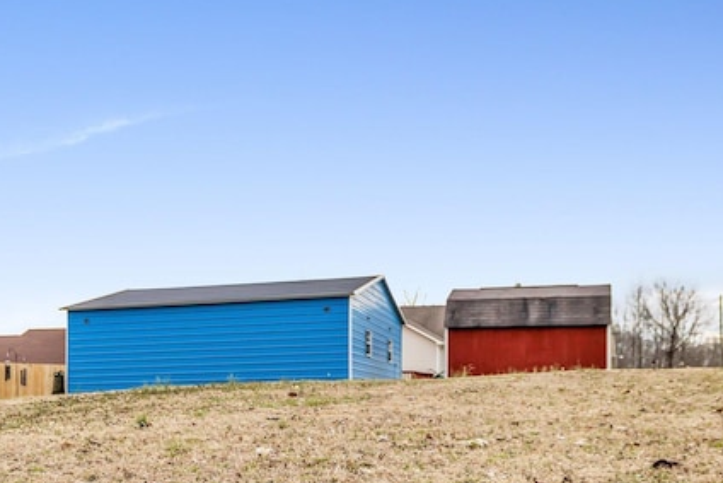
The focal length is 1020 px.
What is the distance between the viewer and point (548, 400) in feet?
49.3

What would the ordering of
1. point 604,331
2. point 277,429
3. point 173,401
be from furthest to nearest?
point 604,331 → point 173,401 → point 277,429

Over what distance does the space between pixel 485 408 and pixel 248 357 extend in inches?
558

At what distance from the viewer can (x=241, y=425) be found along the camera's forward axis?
1302 cm

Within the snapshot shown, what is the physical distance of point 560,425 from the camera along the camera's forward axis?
41.1ft

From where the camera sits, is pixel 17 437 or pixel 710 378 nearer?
pixel 17 437

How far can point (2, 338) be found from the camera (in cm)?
5837

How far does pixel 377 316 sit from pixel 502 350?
5.51 meters

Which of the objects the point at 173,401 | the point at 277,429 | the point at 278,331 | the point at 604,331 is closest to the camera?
the point at 277,429

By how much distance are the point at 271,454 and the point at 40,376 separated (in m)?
22.9

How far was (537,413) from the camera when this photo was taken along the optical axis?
13.6 m

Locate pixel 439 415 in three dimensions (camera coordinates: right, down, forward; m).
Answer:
(1.00, 2.26, 13.39)

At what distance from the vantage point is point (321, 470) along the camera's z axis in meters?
10.2

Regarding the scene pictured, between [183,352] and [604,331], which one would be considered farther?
[604,331]

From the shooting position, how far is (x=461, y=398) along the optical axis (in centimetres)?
1554

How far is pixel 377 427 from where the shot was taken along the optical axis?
40.7 ft

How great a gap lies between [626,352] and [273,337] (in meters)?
44.1

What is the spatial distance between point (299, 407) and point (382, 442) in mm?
3768

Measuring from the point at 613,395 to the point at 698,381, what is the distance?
2.27 meters

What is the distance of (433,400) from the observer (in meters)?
15.4

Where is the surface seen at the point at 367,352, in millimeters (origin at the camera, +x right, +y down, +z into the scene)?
(160, 3131, 28943)

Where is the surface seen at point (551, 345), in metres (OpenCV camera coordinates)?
(6.16, 3.38, 33.62)

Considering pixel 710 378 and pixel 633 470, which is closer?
pixel 633 470
